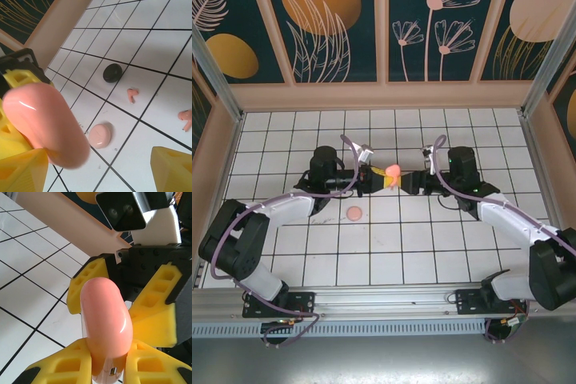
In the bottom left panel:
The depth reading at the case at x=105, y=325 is 0.068m.
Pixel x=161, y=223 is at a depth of 0.143m.
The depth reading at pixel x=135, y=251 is 0.164m.
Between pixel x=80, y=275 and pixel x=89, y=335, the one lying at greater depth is pixel x=80, y=275.
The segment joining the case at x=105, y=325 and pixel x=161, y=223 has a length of 0.118m.
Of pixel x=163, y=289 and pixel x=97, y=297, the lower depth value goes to pixel x=97, y=297.
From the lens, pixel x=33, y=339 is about 0.289m away.
